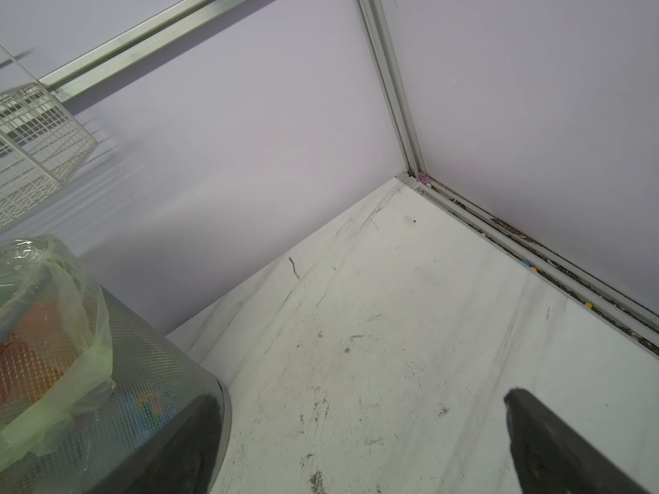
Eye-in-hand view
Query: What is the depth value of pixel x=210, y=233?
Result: ~0.591 metres
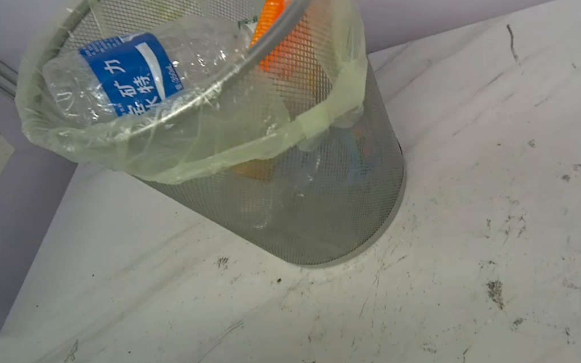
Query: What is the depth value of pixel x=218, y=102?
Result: ~0.236 metres
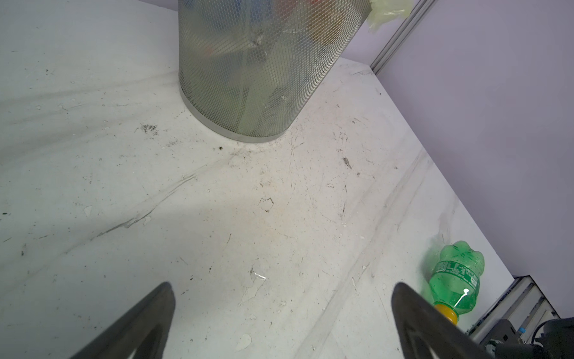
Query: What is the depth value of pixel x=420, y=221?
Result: ~0.464 metres
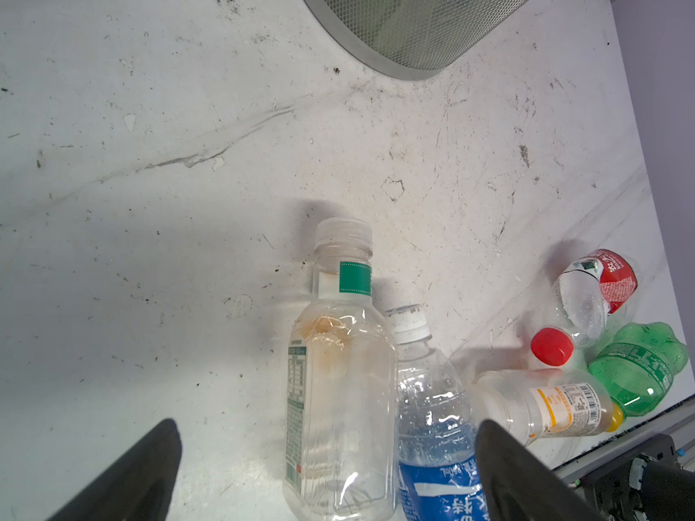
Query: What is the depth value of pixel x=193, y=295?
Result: ~0.194 metres
